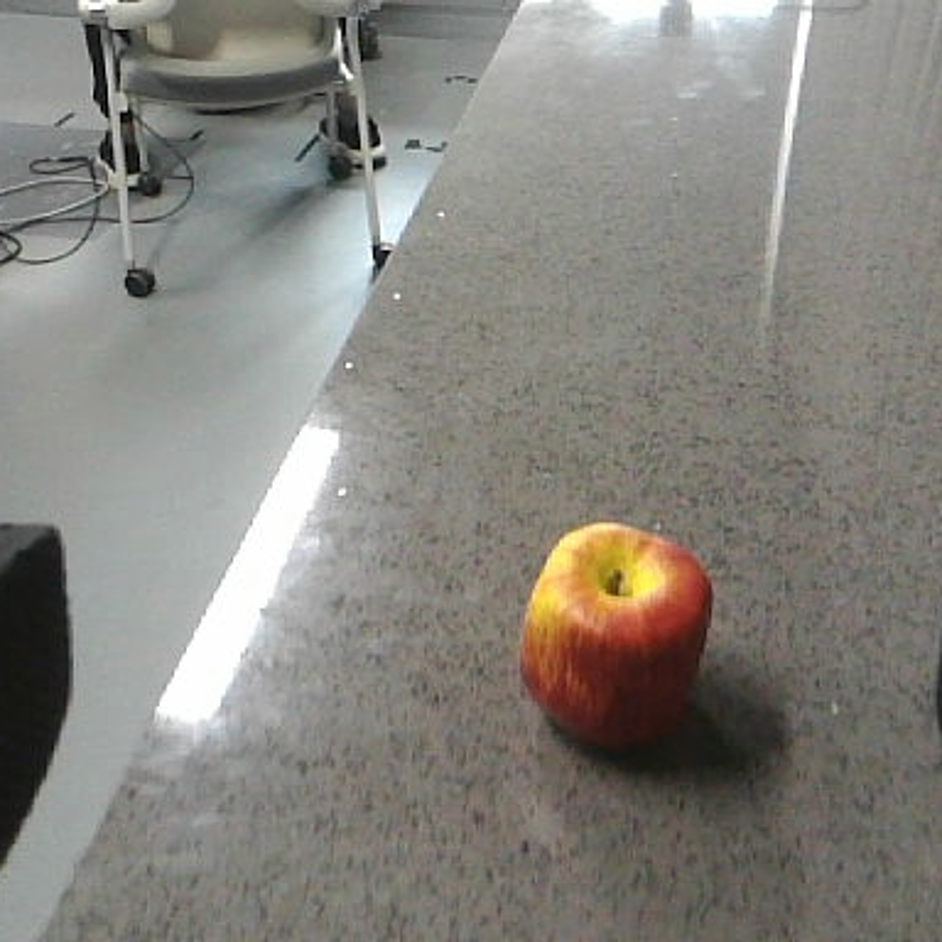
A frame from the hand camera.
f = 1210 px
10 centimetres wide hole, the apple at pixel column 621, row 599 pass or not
Yep.
